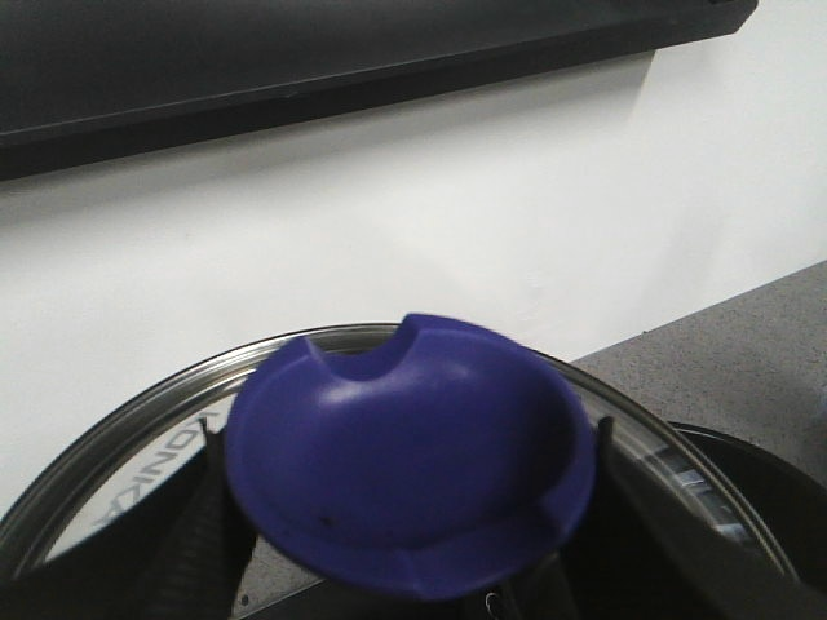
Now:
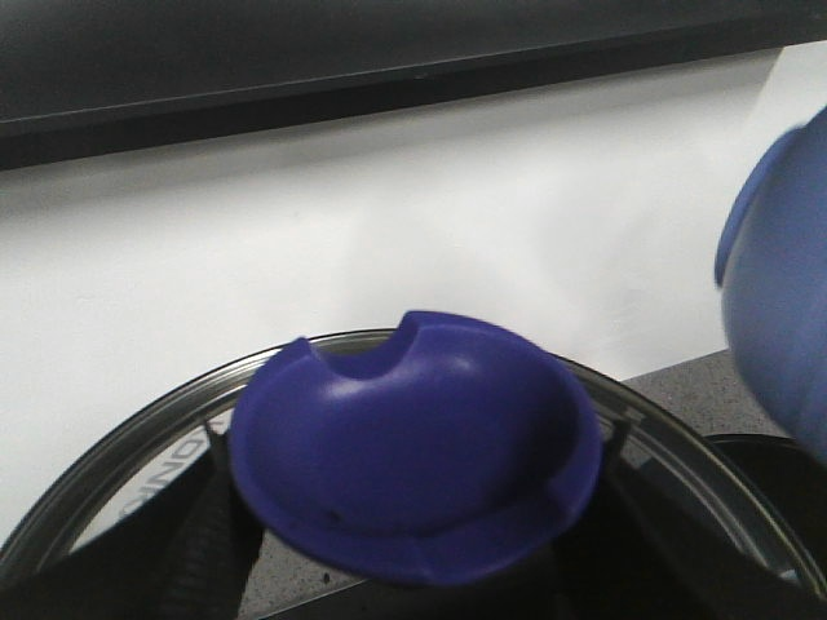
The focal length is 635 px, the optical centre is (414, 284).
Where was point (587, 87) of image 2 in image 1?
[474, 96]
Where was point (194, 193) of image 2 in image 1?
[74, 222]
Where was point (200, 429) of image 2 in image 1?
on the gripper
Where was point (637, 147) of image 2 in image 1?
[529, 152]
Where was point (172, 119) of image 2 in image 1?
[30, 152]
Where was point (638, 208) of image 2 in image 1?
[537, 210]
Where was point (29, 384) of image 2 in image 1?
out of view
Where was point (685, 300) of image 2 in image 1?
[591, 294]
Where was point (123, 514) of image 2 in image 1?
on the gripper
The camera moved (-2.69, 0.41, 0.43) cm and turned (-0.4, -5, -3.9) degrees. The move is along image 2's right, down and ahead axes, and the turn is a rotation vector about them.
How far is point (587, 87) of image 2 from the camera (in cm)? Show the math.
In image 1: (474, 96)
Lens distortion: small
With the camera's turn undone = (474, 96) rotated by (0.4, 5, 3.9) degrees = (544, 95)
Shift in x = 544 - 587 = -43 px
Pixels from centre = 544 - 414 = 130 px
Depth = (focal length × move right - pixels from centre × move ahead) / shift = (635 × (-2.69) - 130 × 0.43) / (-43) = (-1708.15 - 55.9) / (-43) = -1764.05 / (-43) = 41.0 cm
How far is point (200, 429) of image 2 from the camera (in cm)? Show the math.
In image 1: it moves with the camera, so can't triangulate
Depth by eye ≈ 10.3 cm
